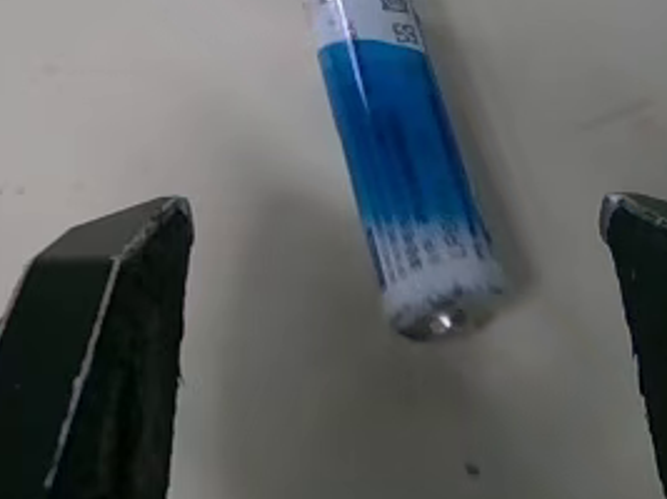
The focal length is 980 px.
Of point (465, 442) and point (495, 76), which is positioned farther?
point (495, 76)

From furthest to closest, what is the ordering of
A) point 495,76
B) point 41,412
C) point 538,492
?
point 495,76 > point 538,492 > point 41,412

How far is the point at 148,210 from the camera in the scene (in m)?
0.108

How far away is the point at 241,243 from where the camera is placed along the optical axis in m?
0.113

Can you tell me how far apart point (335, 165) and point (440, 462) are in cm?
3.7

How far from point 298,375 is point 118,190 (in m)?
0.032

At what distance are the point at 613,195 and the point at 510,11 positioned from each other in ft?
0.099

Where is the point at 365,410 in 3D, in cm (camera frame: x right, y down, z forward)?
(0.3, 1.7, 10.4)

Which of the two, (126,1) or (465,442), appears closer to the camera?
(465,442)

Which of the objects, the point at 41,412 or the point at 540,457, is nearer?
the point at 41,412

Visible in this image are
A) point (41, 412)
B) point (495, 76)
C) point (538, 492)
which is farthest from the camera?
point (495, 76)

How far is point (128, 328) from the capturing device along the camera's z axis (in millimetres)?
84

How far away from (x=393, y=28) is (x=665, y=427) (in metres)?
0.054

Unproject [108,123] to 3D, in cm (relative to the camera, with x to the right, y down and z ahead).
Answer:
(-2.9, -1.6, 12.1)

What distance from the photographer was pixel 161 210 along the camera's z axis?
0.351 feet

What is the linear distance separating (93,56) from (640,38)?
7.1cm

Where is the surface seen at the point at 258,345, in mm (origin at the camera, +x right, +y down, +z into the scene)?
(-8, 10, 107)

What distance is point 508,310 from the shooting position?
10.8 centimetres

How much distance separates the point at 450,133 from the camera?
0.111 metres

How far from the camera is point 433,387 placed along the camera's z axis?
105mm

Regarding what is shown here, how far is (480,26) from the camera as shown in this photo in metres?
0.125

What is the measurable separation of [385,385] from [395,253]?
14 mm

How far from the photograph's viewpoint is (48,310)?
0.073 meters
